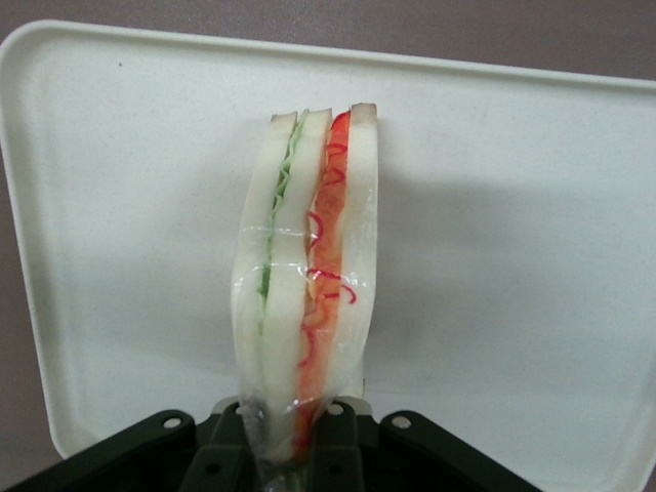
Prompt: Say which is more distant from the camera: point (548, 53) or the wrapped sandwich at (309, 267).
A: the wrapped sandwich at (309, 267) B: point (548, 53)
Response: B

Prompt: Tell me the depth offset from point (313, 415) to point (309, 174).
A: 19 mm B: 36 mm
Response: B

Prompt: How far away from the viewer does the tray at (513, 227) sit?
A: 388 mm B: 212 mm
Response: B

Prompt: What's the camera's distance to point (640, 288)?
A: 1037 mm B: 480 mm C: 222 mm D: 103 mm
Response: C

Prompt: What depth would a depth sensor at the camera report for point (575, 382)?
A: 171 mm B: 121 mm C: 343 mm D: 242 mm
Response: D

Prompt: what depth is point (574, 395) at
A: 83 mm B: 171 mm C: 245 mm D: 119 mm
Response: C

